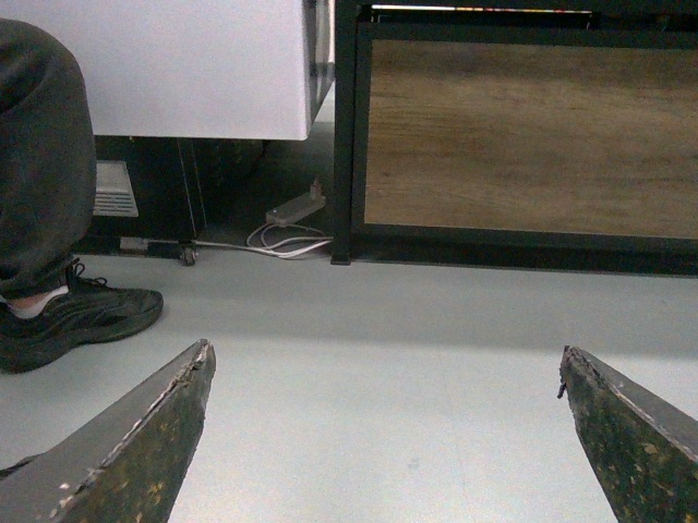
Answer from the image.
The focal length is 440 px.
Q1. distance camera the dark shoe at 76,316
I need it in cm. A rough figure will do. Say it as you would aloud.
A1. Eighty-three centimetres

Q2. Please report the distance between the lens and point 177,319. I need it in cm. A rough figure will do. Say it as you would aloud.
A2. Eighty-nine centimetres

Q3. Point 483,228 vs point 388,48: is the first one farther from the camera?
A3. Yes

Q4. What's the straight distance from the dark shoe at 76,316 over to point 652,195? I need it in cm. A rough figure will do. Say it as you would aloud.
A4. One hundred twenty-three centimetres

